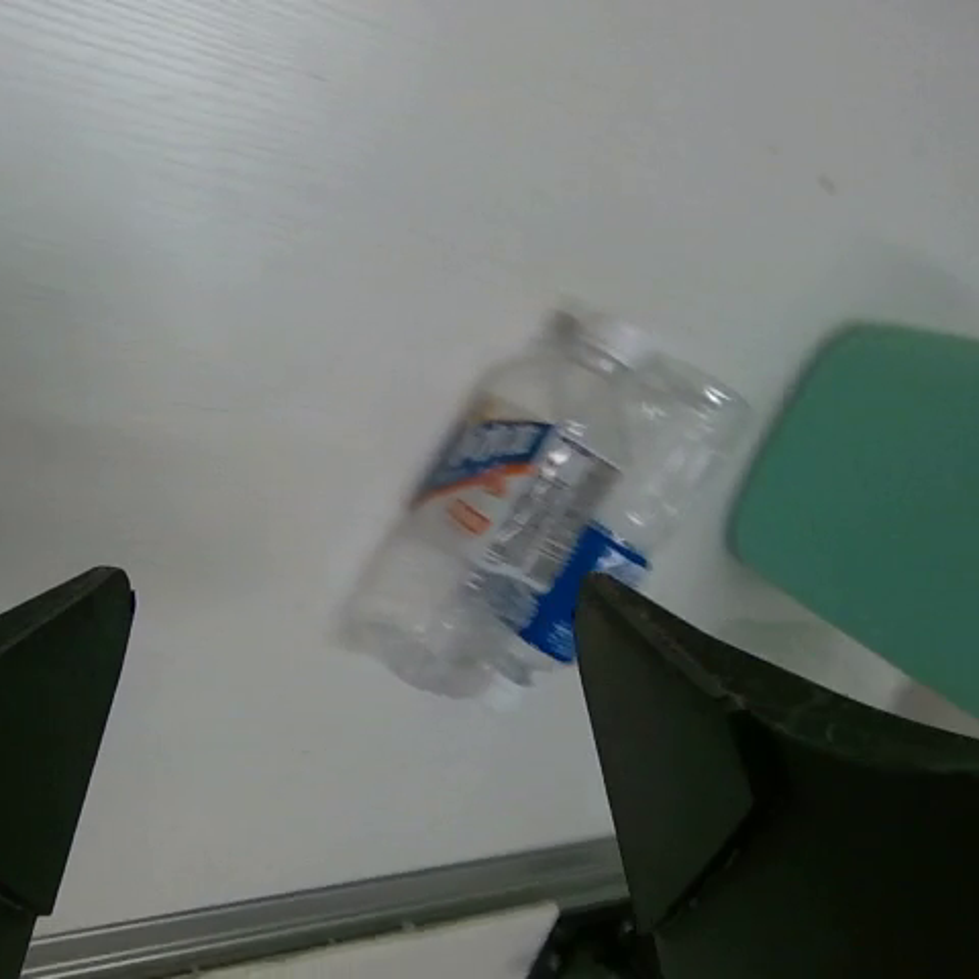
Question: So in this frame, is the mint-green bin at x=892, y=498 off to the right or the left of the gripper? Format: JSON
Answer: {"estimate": "right"}

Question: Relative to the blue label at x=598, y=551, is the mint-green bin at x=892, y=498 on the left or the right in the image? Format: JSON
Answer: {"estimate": "right"}

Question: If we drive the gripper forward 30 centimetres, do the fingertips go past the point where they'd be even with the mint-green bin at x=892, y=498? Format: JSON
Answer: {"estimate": true}

